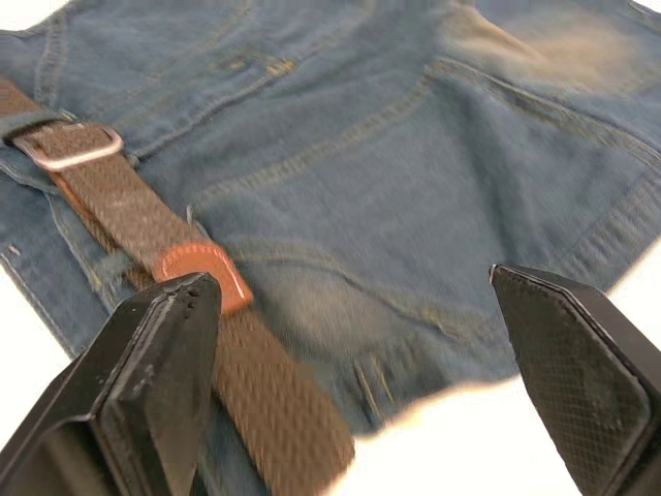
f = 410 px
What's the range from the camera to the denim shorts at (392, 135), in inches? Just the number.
9.7
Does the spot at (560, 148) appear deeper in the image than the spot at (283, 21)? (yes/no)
No
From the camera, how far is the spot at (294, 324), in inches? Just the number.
6.1
